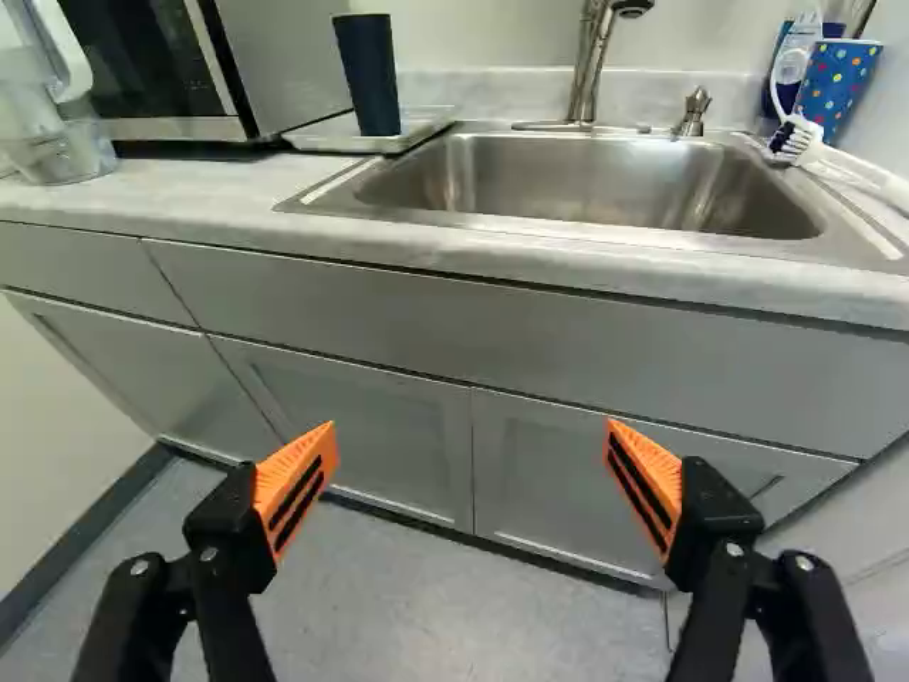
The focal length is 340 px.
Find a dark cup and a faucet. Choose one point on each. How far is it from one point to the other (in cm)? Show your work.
Dark cup: pixel (364, 34), depth ≈ 48.7 cm
Faucet: pixel (591, 36), depth ≈ 53.1 cm
Gap across the image ≈ 35.1 cm
Depth gap = 53.1 − 48.7 = 4.4 cm
Straight-line distance = √(gap across the image² + depth gap²) = √(35.1² + 4.4²) = 35.4 cm
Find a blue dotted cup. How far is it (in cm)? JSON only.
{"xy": [841, 64], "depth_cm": 44.8}
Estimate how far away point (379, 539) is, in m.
0.917
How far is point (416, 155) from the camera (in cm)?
57.4
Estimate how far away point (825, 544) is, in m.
0.408
